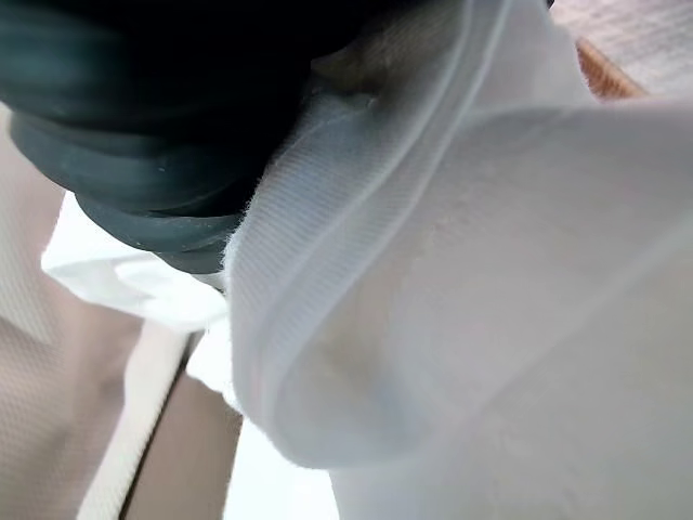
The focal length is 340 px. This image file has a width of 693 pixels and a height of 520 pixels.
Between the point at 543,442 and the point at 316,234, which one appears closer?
the point at 316,234

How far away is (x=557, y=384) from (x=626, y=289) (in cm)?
3.9

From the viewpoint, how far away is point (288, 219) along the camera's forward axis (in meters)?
0.065

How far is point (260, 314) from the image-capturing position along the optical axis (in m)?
0.071

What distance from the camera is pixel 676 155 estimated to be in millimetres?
72

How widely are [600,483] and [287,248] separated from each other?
0.323 feet

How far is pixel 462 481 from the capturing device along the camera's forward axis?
8.9 cm

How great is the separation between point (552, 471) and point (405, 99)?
96 millimetres

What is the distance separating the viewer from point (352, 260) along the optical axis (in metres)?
0.070

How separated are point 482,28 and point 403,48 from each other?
24mm

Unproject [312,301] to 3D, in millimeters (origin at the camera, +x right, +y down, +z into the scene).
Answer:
(-4, 5, 71)

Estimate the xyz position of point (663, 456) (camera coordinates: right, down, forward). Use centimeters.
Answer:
(8.2, 4.5, 8.4)

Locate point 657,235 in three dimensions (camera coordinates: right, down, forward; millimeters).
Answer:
(93, -12, 98)

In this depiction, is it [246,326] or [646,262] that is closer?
[246,326]

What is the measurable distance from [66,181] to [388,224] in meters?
0.060

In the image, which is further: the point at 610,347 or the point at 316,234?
the point at 610,347

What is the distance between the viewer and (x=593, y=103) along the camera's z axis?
0.264 ft

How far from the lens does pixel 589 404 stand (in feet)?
0.310

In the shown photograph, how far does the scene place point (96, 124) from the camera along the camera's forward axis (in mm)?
48

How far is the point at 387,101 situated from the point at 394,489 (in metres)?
0.092

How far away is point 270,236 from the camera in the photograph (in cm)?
6.7
